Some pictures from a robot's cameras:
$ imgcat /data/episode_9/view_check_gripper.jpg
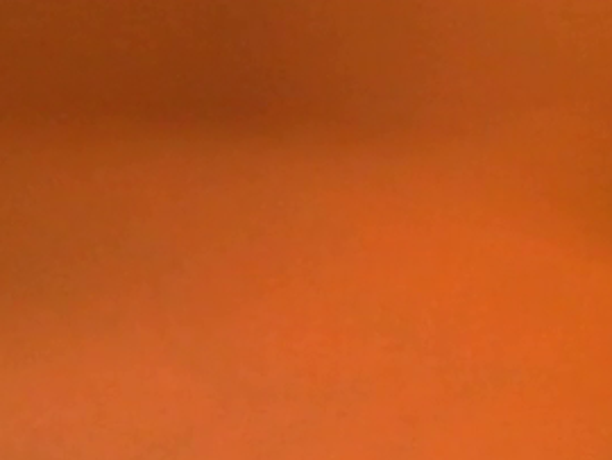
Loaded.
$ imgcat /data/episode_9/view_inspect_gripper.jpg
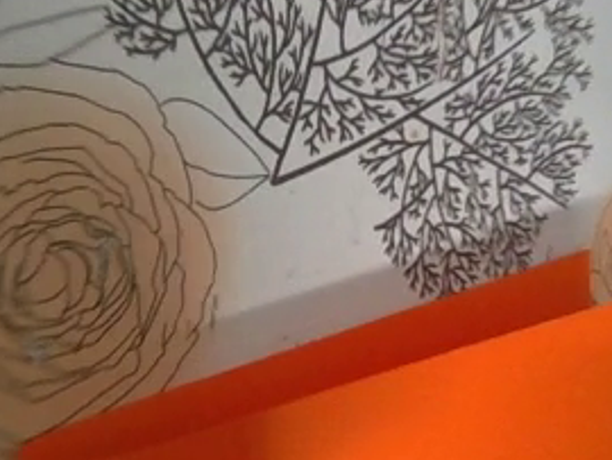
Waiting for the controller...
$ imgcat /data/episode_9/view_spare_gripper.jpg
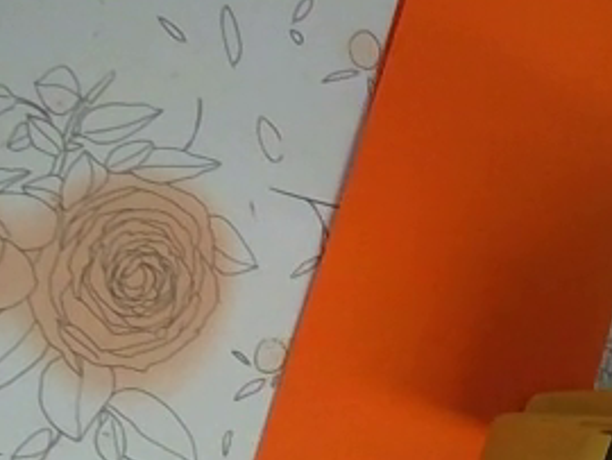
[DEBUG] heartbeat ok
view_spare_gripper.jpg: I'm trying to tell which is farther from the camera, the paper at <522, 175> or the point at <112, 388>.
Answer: the paper at <522, 175>
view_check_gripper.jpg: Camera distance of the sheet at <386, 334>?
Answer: 13.9 centimetres
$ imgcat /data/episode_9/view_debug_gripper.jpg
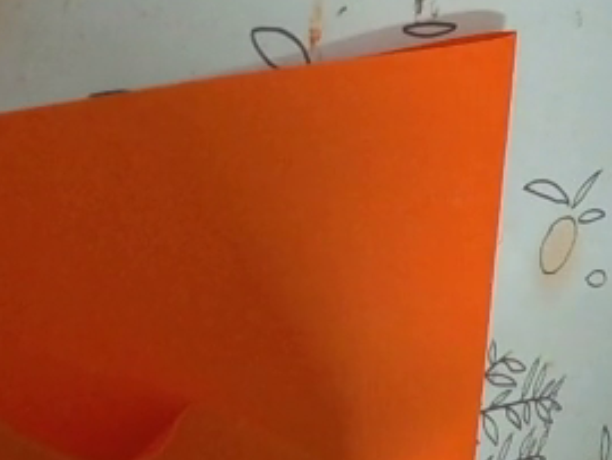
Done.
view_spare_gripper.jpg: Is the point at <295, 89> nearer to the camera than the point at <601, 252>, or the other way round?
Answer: the point at <295, 89>
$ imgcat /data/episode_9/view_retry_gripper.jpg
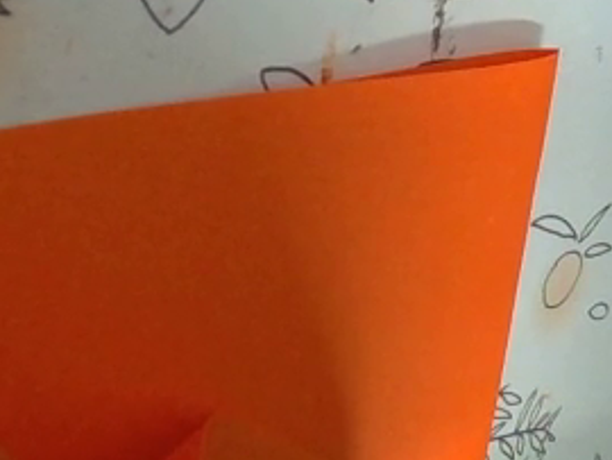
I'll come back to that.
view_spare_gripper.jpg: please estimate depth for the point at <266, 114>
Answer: 20.4 centimetres
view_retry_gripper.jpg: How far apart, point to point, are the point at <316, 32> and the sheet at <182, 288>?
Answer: 2.3 centimetres
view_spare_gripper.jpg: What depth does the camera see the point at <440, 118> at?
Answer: 22.6 centimetres
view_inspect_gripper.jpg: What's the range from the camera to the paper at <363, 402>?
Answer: 11.5 centimetres
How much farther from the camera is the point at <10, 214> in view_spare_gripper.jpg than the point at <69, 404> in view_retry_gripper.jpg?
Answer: 11.2 centimetres
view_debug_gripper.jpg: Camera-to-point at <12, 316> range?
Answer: 6.2 centimetres
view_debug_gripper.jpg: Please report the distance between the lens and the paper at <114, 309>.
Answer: 6.7 centimetres
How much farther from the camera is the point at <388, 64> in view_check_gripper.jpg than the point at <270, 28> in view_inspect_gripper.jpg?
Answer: 2.6 centimetres
